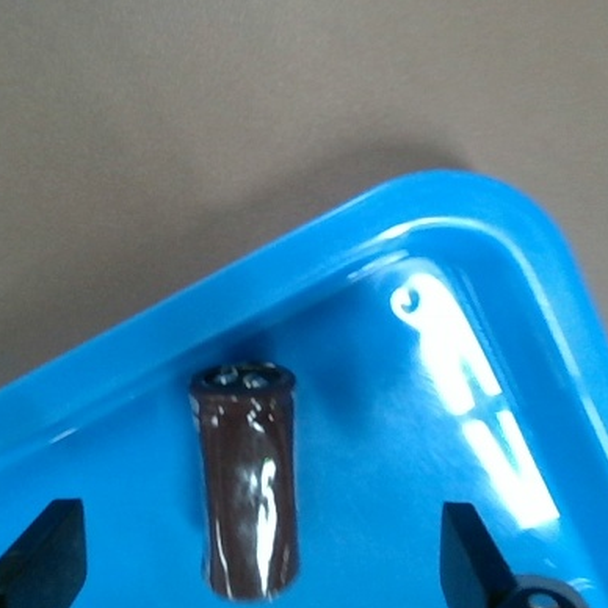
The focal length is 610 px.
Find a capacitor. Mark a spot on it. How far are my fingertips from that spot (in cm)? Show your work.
Where the fingertips would meet: at (263, 535), depth ≈ 16.4 cm
Capacitor: at (246, 478), depth ≈ 16.2 cm
Forward = object depth − fingertip depth = 16.2 − 16.4 = -0.2 cm
Right of the fingertips ≈ -0.4 cm
Down from the fingertips ≈ -1.6 cm
Total distance = √(forward² + right² + down²) = √((-0.2)² + (-0.4)² + (-1.6)²) = 1.7 cm
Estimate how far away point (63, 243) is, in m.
0.175
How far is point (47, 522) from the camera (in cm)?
13.6
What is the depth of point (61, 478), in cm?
18.6
